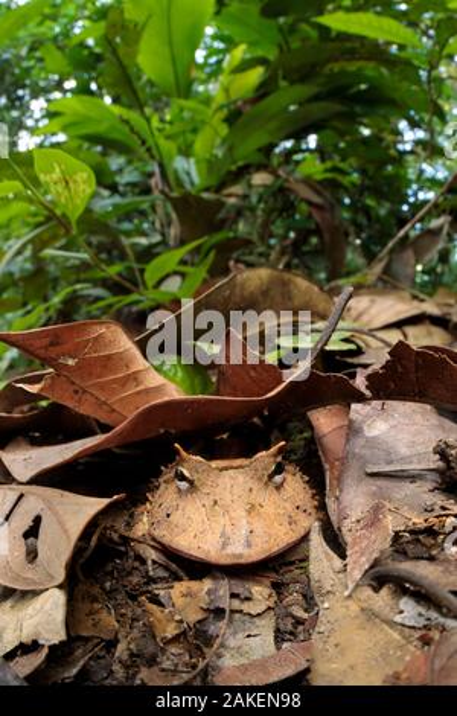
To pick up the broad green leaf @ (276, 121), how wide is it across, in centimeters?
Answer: 7.2 centimeters
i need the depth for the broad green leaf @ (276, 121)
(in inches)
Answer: 69.7 inches
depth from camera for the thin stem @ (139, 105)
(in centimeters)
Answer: 171.6 centimeters
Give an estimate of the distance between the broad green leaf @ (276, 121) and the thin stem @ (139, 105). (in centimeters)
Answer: 23.5 centimeters
